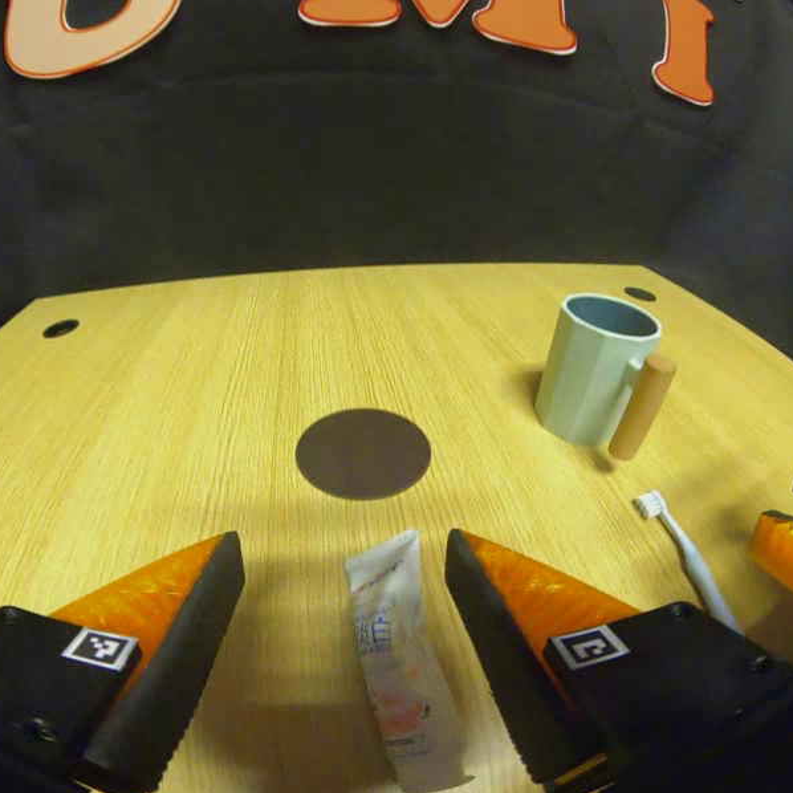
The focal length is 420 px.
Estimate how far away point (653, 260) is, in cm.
66.7
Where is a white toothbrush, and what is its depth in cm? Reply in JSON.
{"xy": [651, 504], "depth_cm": 22.3}
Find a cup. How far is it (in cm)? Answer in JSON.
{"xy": [604, 345], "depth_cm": 25.2}
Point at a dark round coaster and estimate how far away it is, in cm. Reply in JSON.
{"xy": [362, 451], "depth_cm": 30.0}
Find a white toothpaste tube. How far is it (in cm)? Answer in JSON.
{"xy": [386, 584], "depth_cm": 19.3}
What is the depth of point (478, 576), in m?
0.108
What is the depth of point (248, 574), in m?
0.211
